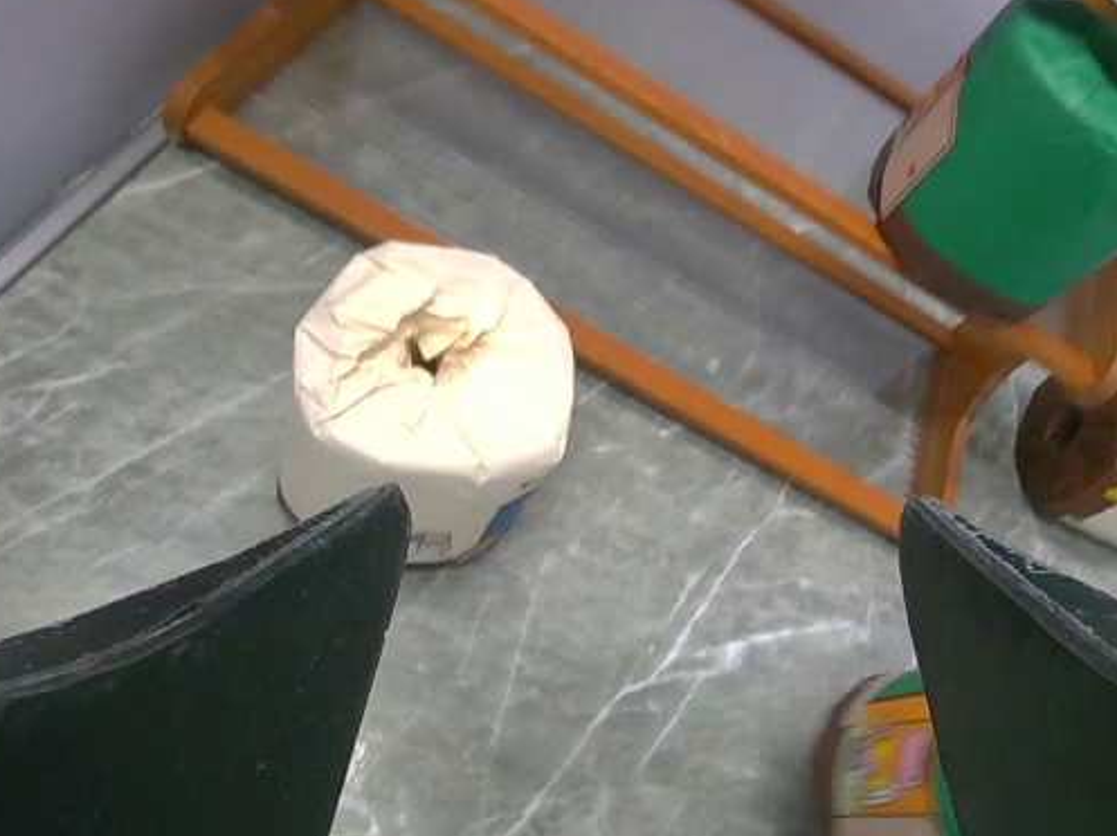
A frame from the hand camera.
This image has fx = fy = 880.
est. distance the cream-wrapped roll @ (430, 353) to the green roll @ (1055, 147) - 0.27 metres
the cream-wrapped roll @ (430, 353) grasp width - 0.10 metres
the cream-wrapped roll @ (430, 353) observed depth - 0.37 metres
